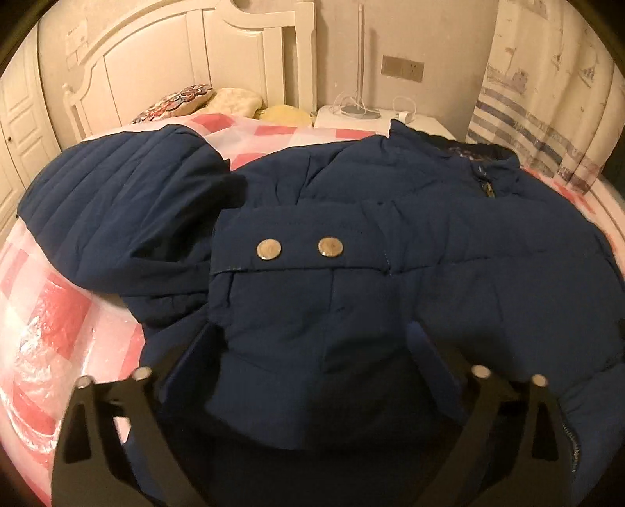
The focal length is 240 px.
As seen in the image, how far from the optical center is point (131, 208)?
12.5cm

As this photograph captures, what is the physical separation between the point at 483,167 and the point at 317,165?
0.669ft

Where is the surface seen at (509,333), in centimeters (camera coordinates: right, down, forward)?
(11.6, 4.5, 10.0)

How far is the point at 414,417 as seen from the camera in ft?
0.27

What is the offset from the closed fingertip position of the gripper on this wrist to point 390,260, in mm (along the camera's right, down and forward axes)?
(45, -32, 2)

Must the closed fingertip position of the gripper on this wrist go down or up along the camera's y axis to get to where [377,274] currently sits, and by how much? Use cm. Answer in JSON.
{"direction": "up", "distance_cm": 2.5}

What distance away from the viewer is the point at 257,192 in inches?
7.66

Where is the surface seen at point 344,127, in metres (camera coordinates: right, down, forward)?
(0.108, -0.420, 0.702)

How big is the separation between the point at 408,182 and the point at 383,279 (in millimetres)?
125

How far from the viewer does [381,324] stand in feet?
0.36

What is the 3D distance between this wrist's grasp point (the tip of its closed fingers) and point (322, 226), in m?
0.05

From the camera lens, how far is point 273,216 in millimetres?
146

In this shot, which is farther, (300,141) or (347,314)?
(300,141)

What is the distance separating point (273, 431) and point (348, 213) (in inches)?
5.08

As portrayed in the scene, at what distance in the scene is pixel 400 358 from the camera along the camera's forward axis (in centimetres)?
10.1

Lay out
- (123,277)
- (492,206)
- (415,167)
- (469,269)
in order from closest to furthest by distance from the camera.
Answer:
(123,277), (469,269), (492,206), (415,167)

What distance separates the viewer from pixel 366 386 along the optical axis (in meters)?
0.09

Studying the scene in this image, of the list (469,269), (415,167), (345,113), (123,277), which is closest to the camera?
(123,277)

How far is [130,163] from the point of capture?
159 mm

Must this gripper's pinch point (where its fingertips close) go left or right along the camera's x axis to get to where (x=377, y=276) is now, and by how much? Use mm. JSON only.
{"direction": "right", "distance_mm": 36}

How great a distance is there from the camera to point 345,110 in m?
0.79

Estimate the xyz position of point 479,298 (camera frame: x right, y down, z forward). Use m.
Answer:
(0.100, 0.026, 0.117)

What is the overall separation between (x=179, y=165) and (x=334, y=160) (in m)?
0.14

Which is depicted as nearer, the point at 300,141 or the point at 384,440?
the point at 384,440

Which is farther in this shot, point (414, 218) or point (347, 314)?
point (414, 218)

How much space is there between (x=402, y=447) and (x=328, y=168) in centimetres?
21.9

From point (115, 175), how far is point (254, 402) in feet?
0.69
